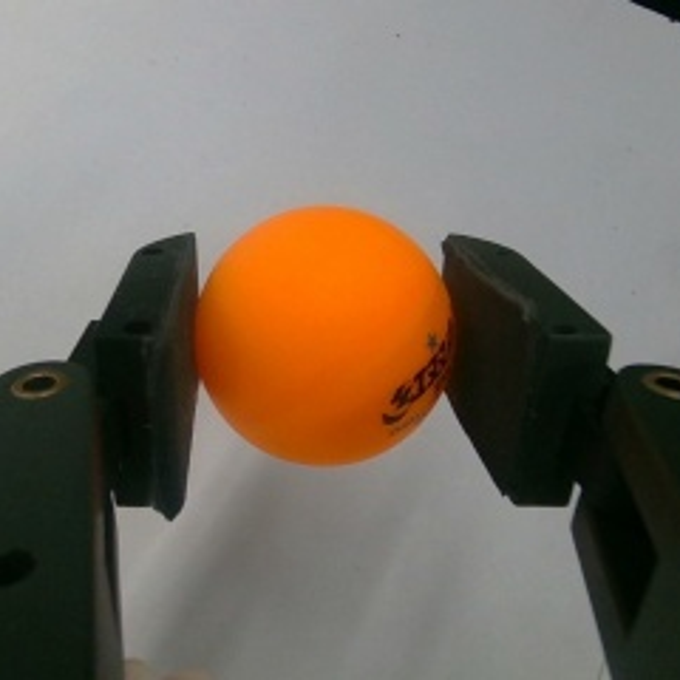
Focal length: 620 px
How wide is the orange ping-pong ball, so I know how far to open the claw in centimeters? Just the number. 3.9
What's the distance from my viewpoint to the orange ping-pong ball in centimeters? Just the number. 8.1
